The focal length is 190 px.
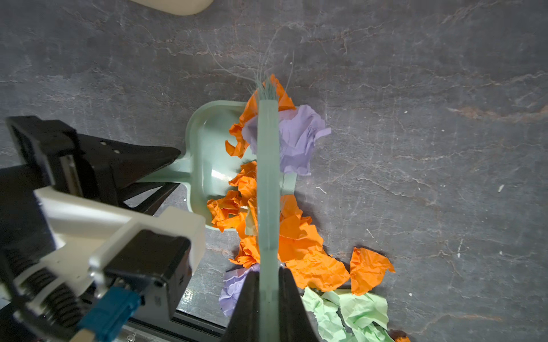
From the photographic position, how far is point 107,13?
0.21 m

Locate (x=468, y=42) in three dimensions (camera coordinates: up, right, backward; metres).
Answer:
(0.122, 0.204, -0.194)

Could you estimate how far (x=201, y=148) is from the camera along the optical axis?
0.712 ft

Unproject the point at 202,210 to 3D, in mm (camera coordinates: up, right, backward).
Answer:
(-45, -79, -232)

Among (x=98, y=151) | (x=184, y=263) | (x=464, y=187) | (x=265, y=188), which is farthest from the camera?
(x=464, y=187)

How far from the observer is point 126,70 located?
0.23m

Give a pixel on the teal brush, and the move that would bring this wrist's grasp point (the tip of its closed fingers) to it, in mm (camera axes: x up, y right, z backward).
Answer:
(268, 178), offset (48, 1, 17)

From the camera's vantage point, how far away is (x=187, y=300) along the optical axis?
29.4cm

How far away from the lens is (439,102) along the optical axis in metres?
0.21

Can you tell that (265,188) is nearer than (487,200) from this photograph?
Yes

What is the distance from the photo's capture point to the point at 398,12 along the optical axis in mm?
193

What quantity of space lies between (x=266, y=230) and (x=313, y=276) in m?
0.23

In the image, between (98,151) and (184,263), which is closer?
(184,263)

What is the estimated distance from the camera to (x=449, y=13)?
0.19 m

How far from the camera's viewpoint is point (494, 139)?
21.2cm

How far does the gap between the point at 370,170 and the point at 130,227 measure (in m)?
0.24

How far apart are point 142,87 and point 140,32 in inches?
2.17

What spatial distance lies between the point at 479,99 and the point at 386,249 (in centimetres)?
18.9
